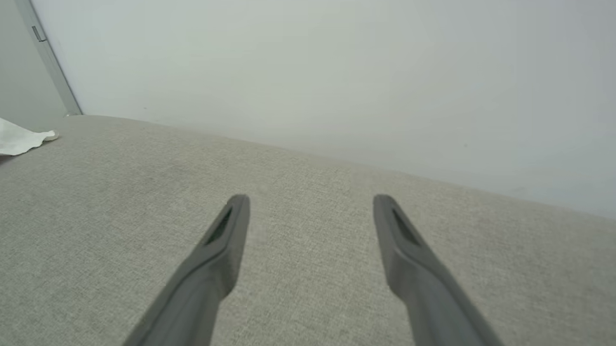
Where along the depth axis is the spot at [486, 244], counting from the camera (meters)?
Depth: 0.239 m.
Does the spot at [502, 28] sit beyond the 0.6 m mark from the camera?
No
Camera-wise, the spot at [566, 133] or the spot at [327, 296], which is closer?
The spot at [327, 296] is nearer the lens.
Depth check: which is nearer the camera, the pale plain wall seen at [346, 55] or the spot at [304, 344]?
The spot at [304, 344] is nearer the lens.
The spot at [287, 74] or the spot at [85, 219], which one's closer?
Closer: the spot at [85, 219]
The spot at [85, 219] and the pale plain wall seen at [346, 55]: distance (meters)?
My estimate is 0.394 m.
